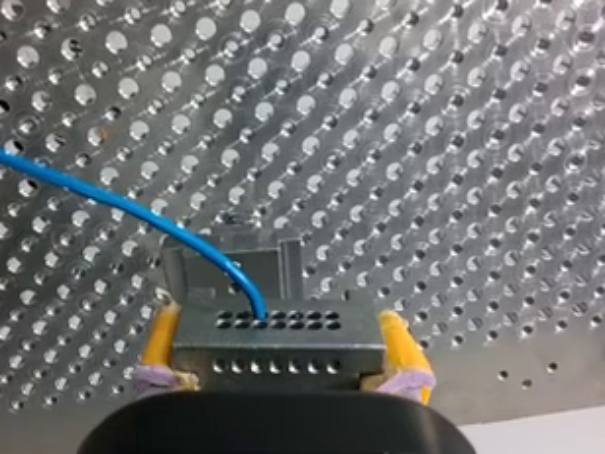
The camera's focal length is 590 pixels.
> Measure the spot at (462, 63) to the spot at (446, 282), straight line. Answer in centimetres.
11.7 centimetres
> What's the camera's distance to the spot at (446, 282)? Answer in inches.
13.0 inches or so.
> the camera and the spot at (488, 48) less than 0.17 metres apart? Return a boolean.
false
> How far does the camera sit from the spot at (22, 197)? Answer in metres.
0.287 metres, roughly.
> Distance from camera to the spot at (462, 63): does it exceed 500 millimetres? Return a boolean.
false
